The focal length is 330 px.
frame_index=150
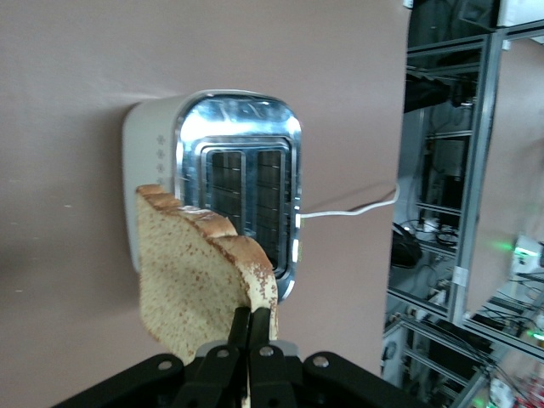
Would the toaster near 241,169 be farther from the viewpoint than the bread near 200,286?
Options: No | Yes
Yes
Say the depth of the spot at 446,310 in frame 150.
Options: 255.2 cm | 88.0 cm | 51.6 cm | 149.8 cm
149.8 cm
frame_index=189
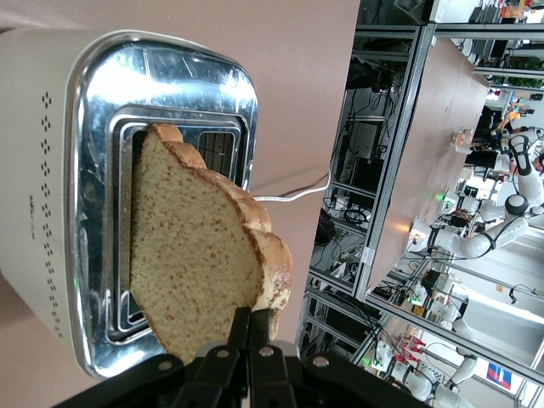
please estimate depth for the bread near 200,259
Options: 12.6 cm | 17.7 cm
17.7 cm
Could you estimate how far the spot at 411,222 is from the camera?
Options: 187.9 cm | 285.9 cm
187.9 cm
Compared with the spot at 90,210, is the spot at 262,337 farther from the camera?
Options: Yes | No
No
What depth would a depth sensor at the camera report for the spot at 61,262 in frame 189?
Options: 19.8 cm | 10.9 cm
19.8 cm
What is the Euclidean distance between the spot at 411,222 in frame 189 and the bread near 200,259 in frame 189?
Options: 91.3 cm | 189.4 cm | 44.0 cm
189.4 cm
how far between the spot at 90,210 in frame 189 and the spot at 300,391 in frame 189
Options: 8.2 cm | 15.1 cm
15.1 cm
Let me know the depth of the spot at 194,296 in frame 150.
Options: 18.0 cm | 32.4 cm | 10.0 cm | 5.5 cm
18.0 cm
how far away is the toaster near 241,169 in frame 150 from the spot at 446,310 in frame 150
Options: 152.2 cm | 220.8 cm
152.2 cm
